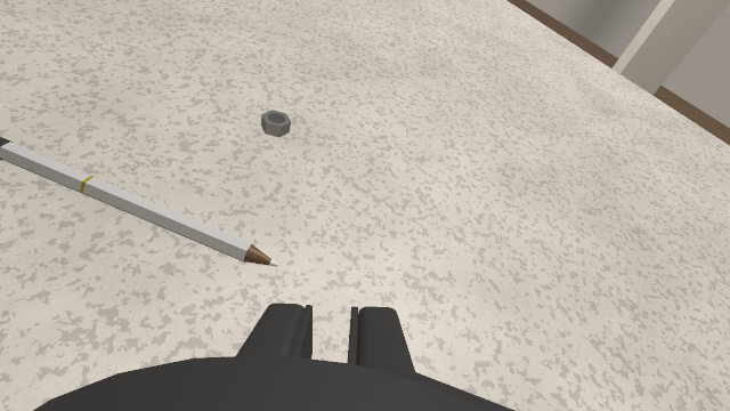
Work out how far the nut seen at (275, 128) is from the camera's viewpoint. (in cm) Round it. Return JSON.

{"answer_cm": 20}

How much distance separates the camera from the pencil seen at (132, 203), in cm? Round it. Return JSON.

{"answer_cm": 15}

What's nearer the camera in this picture, the point at (650, 47) or the point at (538, 400)? Return JSON.

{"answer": "point at (538, 400)"}

